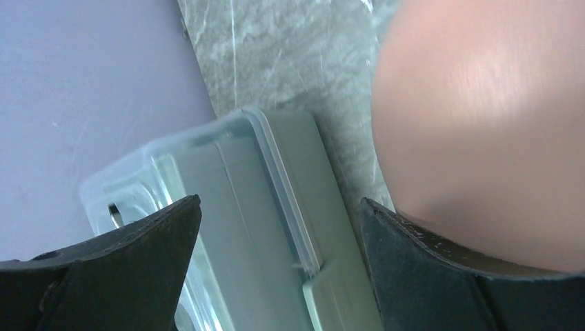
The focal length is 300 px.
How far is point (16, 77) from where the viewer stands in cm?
32.1

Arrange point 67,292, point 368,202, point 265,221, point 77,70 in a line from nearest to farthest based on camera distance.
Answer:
point 67,292 < point 368,202 < point 265,221 < point 77,70

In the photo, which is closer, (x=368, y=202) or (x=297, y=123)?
(x=368, y=202)

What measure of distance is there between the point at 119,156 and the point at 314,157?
0.840ft

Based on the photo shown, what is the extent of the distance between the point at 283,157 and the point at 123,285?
0.204m

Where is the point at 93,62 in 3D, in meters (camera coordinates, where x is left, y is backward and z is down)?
(0.258, -0.383, -0.136)

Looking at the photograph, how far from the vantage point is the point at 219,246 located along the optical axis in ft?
0.791

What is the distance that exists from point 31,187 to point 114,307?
1.074 ft

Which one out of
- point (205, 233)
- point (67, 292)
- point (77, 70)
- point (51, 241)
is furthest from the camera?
point (77, 70)

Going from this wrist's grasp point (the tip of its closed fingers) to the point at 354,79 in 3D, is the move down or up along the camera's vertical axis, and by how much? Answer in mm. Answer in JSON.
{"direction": "up", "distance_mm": 114}

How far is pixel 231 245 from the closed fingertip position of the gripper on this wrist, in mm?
118

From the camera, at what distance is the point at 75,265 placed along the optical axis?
0.214 feet

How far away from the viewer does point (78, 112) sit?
359mm

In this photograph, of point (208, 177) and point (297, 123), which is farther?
point (297, 123)

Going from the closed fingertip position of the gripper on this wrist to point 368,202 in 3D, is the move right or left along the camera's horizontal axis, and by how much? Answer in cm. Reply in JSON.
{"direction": "right", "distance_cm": 4.2}

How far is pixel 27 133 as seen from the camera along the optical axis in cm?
31.8

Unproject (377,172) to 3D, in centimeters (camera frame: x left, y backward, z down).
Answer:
(-9.7, -33.7, 0.5)

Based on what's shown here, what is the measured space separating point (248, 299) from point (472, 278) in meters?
0.219

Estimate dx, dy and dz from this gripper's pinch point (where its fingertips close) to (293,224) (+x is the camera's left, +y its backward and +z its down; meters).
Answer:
(-0.008, -0.126, 0.035)

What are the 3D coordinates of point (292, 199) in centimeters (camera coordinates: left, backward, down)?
(0.0, -27.5, 3.0)

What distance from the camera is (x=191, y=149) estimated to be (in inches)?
9.53

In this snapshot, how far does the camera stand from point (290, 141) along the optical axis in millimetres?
299

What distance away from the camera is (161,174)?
22.1 cm

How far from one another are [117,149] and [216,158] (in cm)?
20.7

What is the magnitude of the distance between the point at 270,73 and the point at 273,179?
0.178 metres

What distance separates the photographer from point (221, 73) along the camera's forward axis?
442mm
